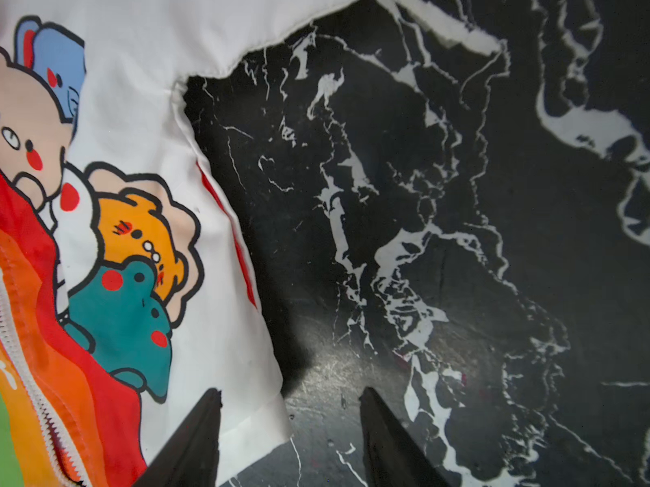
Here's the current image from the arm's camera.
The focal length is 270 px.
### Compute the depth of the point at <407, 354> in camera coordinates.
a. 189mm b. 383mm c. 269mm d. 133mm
d.

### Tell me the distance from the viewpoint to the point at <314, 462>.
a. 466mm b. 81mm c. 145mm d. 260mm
c.

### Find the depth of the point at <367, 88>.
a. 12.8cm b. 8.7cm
a.

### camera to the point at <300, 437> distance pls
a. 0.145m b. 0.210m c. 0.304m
a.

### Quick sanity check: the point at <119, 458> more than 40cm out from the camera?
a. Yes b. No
b.

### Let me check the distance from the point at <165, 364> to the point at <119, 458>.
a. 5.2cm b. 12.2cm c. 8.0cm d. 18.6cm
c.

